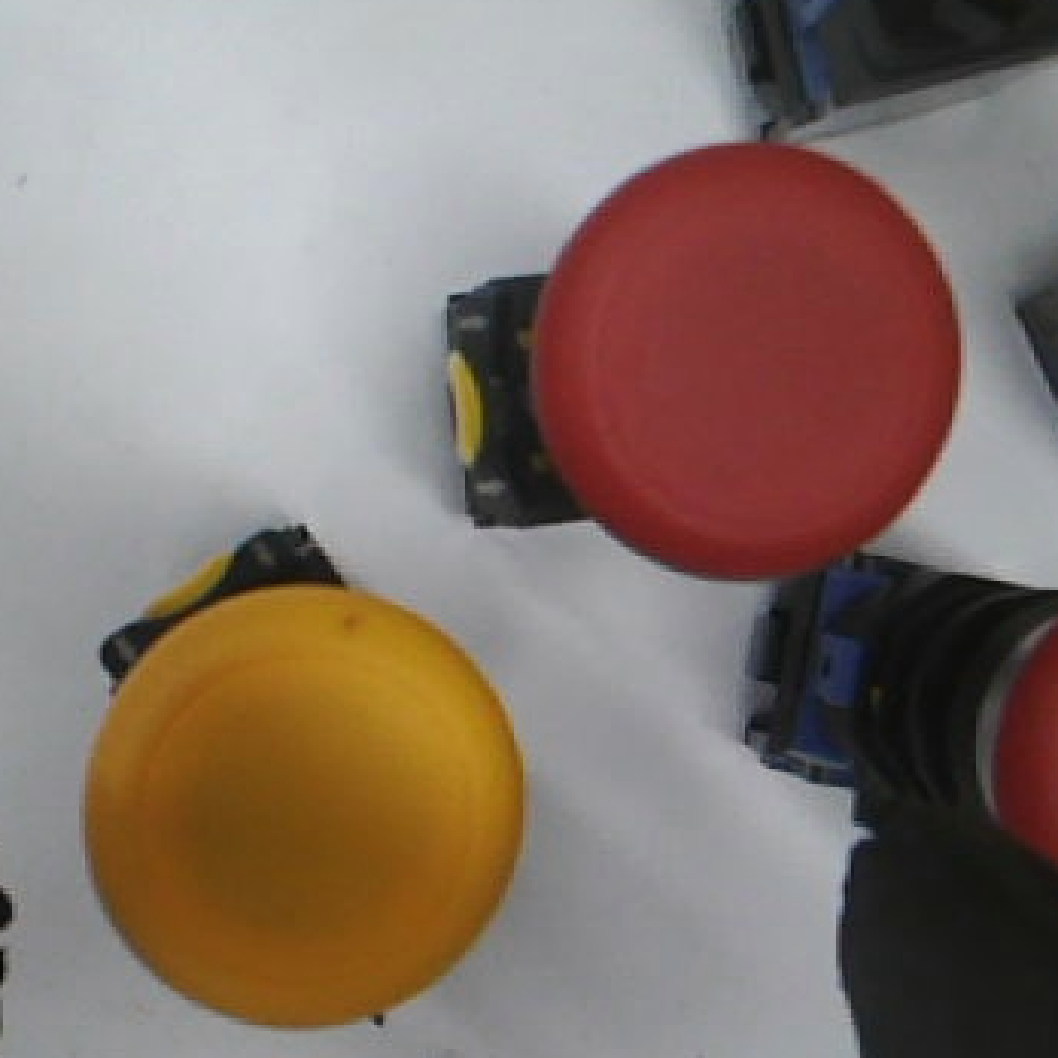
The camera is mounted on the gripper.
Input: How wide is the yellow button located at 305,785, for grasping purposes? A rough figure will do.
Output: approximately 37 millimetres
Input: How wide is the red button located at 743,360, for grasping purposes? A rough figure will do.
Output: approximately 37 millimetres
